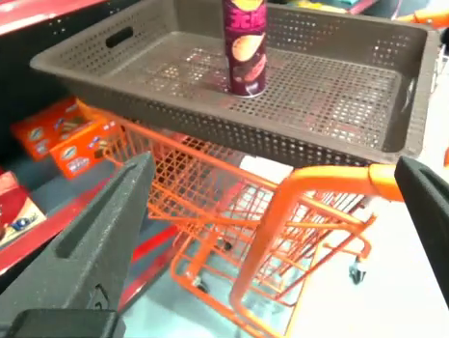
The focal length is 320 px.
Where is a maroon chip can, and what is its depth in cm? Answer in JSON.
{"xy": [240, 39], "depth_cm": 45.1}
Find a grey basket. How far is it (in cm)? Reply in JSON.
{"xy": [345, 68], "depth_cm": 54.2}
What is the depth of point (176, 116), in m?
0.395
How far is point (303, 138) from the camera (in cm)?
32.0
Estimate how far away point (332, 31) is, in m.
0.551
